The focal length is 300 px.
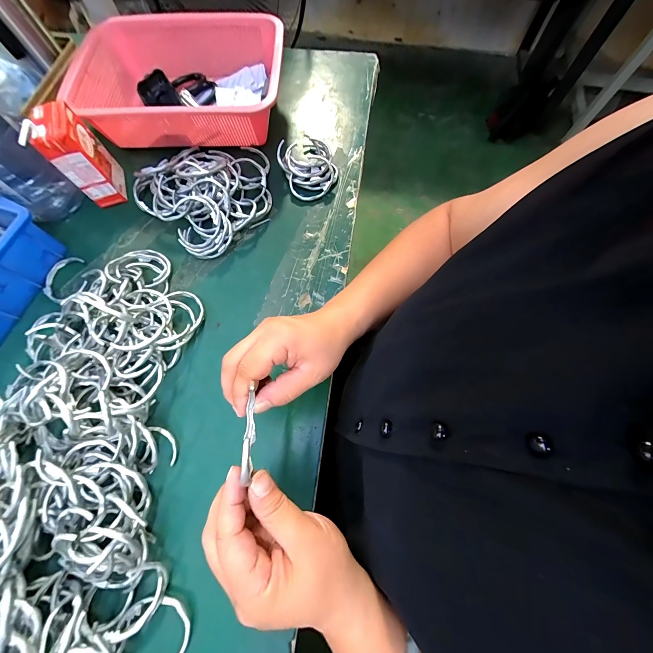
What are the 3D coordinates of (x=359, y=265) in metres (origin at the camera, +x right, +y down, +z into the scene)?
(0.138, -0.261, 1.245)

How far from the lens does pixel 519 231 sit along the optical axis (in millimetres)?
192

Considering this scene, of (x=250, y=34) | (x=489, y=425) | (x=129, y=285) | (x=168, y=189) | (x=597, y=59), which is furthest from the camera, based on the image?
(x=597, y=59)

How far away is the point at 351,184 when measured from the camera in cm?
43.3

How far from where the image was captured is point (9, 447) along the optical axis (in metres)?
0.283

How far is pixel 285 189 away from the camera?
0.434 meters

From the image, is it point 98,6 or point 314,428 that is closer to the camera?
point 314,428

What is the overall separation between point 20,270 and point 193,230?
0.209 meters

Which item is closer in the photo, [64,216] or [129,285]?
[129,285]

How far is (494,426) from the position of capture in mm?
160

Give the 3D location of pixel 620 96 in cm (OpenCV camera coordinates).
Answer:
(140.4, -110.0, 138.1)

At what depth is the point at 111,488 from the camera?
0.298m

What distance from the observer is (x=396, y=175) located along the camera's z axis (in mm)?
1425

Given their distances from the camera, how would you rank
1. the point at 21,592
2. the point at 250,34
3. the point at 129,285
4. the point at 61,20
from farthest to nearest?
1. the point at 61,20
2. the point at 250,34
3. the point at 129,285
4. the point at 21,592

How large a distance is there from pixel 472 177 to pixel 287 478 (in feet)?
5.467

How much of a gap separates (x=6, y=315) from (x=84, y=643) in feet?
1.152

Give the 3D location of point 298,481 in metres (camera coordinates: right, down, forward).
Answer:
(-0.029, 0.158, 0.304)

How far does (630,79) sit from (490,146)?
1.933 feet

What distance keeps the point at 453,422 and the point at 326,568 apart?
0.400 ft

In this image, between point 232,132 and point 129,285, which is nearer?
point 129,285

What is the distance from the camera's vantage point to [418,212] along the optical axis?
1280 mm

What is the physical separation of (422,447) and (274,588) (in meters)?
0.119

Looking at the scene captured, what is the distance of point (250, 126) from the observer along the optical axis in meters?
0.414
